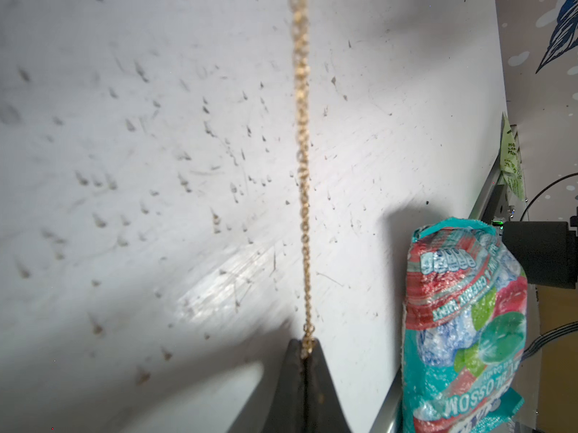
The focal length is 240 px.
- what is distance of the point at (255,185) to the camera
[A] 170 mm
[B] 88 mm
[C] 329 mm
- [B] 88 mm
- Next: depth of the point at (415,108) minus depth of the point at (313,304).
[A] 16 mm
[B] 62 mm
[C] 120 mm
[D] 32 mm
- [B] 62 mm
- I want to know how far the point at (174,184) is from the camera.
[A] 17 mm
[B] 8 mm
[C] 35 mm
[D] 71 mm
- [D] 71 mm
